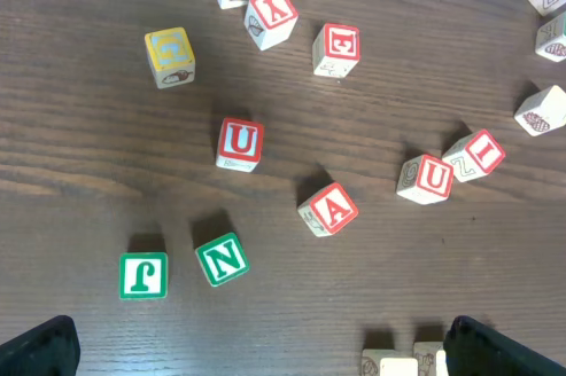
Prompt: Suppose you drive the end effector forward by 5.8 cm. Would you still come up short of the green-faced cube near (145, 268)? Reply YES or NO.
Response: YES

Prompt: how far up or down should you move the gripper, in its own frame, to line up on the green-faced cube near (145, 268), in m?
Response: Down 0.073 m

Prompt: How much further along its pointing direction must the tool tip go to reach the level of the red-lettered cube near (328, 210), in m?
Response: 0.178 m

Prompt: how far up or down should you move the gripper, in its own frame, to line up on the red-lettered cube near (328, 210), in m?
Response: Down 0.052 m

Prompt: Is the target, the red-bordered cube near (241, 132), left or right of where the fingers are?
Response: Left

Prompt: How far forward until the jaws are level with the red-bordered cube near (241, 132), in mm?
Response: 198 mm

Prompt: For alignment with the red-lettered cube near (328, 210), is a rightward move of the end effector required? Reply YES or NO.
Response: YES

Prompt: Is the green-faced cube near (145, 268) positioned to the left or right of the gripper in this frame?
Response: Left

